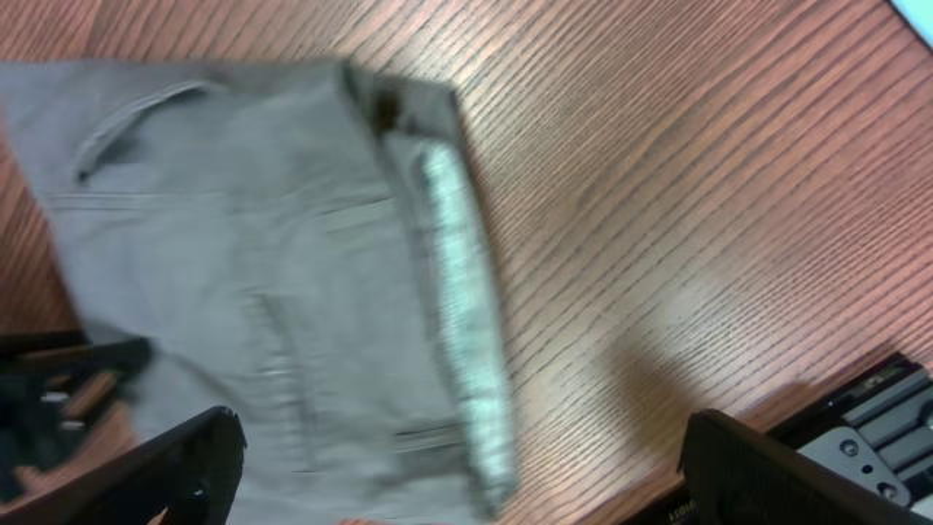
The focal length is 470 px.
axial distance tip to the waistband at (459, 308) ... 18.5 centimeters.
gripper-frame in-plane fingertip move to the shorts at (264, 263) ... Left 12.7 centimeters and down 5.5 centimeters.
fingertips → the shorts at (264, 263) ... 24.4 centimeters.
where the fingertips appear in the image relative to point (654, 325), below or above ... Below.
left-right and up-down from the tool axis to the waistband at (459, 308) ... Left 0.3 centimeters and down 7.9 centimeters.
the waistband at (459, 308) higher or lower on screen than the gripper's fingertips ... Higher.
